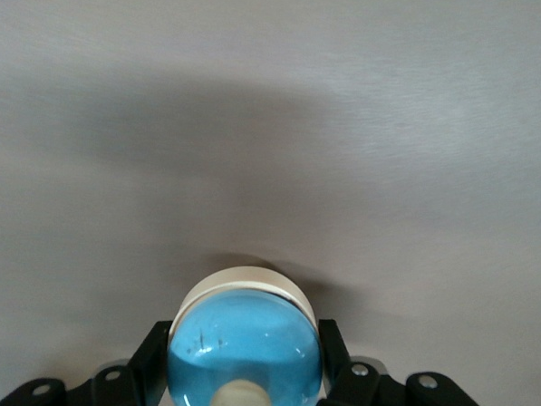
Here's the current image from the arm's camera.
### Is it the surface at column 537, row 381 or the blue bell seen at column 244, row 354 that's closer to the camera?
The blue bell seen at column 244, row 354

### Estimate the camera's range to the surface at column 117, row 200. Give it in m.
0.155 m

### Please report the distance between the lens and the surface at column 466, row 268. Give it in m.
0.153 m

